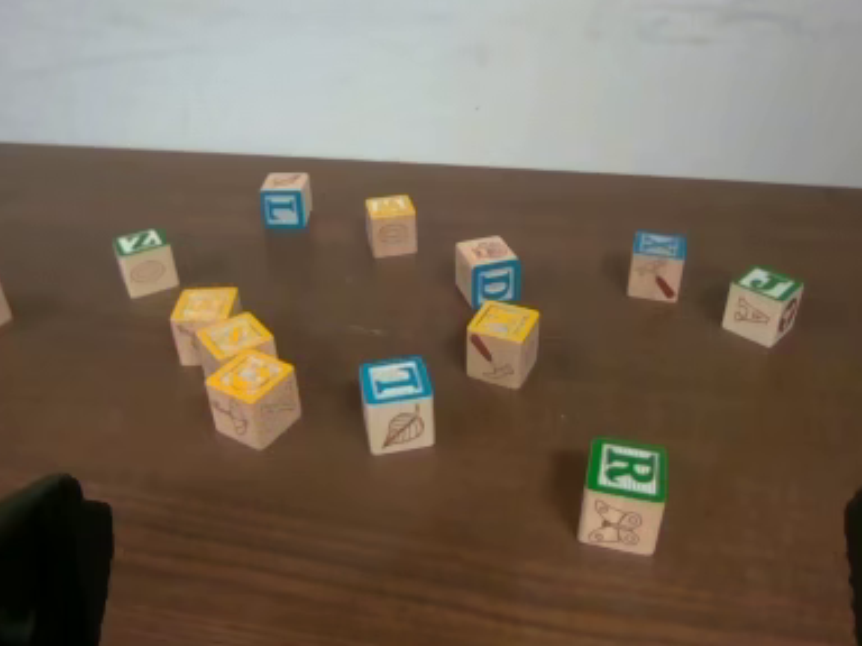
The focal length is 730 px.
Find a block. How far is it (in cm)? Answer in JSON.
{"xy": [625, 487], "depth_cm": 27.9}
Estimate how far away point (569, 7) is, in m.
0.573
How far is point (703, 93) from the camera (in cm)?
59.0
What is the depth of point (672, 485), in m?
0.325
